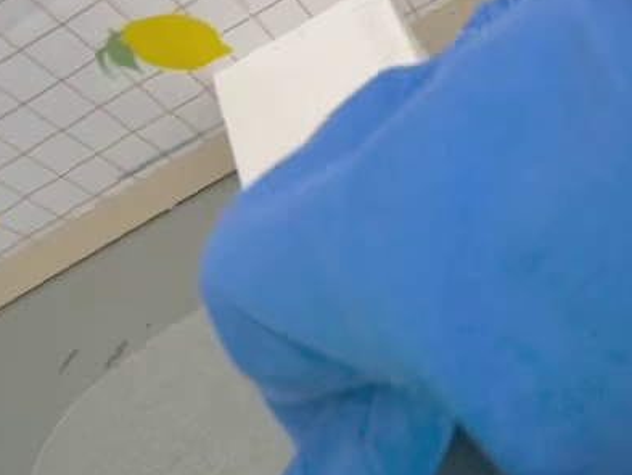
Query: How far does point (259, 99) lie from the point of view of this shot?
Result: ~89.3 centimeters.
Query: Does point (200, 163) or point (270, 82) sit farther from the camera?
Result: Point (200, 163).
Query: Give me the depth of point (74, 29).
Result: ~86.2 centimeters.
Query: I want to know how far point (74, 29) is from point (299, 84).
Result: ~21.6 centimeters.
